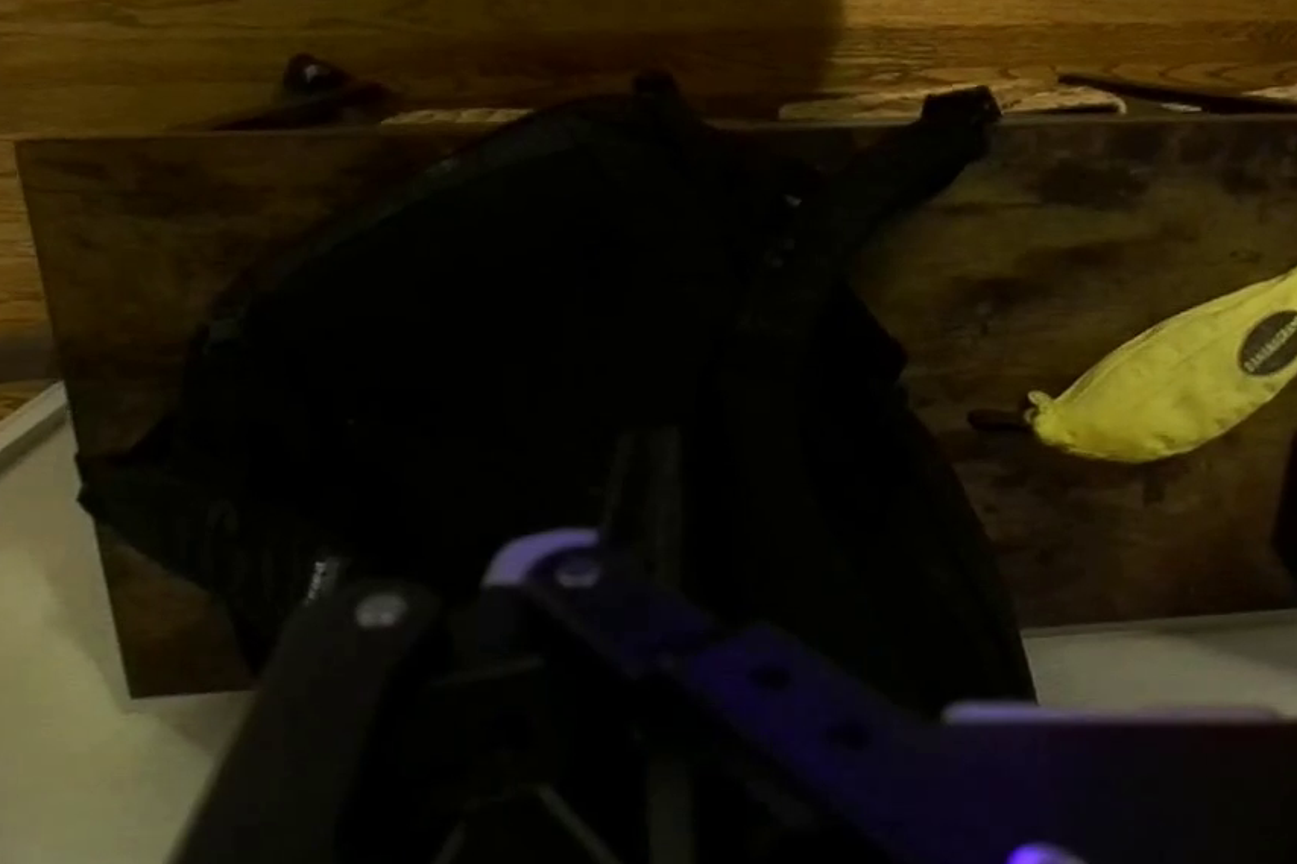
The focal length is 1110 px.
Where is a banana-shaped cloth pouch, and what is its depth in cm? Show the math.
Position in the image: (1199, 371)
Edge pixels: (1169, 319), (1228, 427)
Apparent size = sqrt((1228 - 1169)^2 + (427 - 319)^2) = 123 px
Actual size ≈ 7.6 cm
Distance from the camera = focal length * actual size / apparent size = 1110 * 7.6 / 123 = 68.6 cm
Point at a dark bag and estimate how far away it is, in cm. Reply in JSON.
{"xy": [583, 302], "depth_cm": 59.1}
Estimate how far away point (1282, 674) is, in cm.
77.0
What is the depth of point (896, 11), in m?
1.409
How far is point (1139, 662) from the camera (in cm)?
77.7
